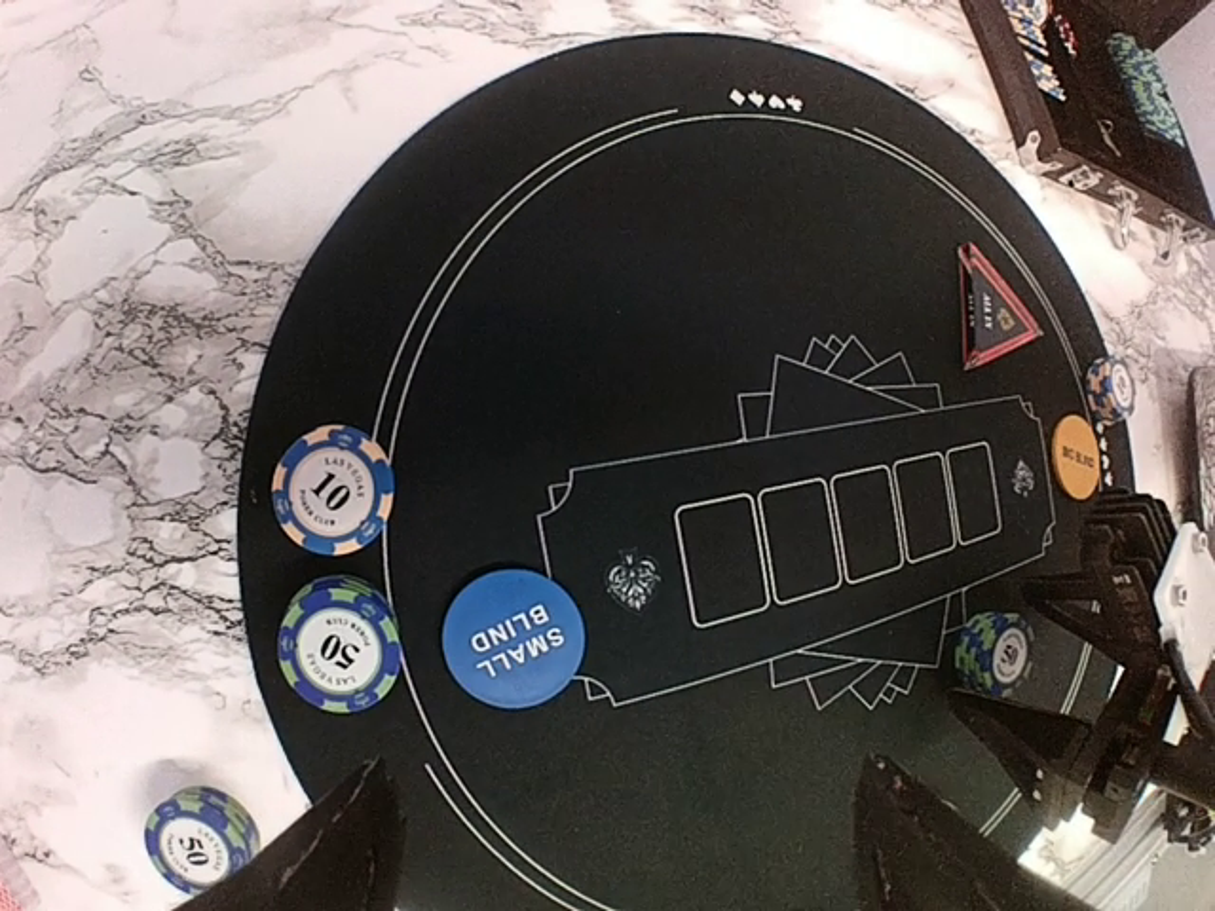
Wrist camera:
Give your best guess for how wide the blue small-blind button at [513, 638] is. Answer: 4.8 centimetres
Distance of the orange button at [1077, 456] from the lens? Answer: 30.5 centimetres
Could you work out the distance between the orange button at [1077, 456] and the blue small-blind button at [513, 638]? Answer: 32.1 centimetres
